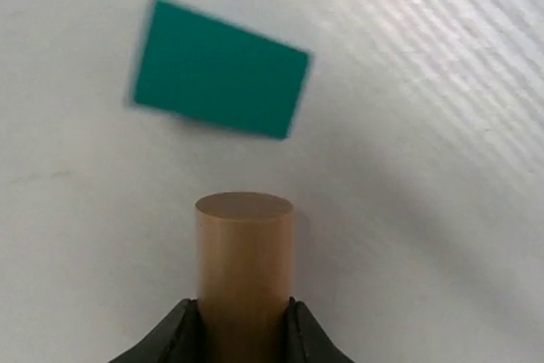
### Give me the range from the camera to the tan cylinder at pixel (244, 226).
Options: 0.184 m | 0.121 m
0.121 m

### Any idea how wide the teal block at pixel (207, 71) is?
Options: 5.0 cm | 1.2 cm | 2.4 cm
2.4 cm

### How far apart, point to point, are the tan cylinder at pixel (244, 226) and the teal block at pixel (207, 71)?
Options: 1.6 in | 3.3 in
1.6 in

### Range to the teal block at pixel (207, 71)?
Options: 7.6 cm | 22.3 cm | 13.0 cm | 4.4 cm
13.0 cm

